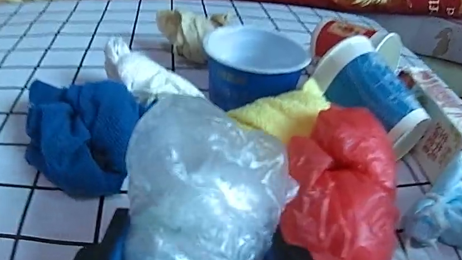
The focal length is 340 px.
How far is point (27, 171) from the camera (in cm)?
20.4
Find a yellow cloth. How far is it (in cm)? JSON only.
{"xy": [285, 111], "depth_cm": 19.2}
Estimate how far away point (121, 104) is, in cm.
19.7
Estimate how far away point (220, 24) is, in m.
0.315
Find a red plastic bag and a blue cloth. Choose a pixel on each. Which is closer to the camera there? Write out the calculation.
Red plastic bag: at (341, 192), depth ≈ 13.8 cm
Blue cloth: at (73, 136), depth ≈ 18.8 cm
Compare the depths: 13.8 < 18.8
Closer to the camera: red plastic bag
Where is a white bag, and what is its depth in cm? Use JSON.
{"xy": [146, 75], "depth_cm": 23.3}
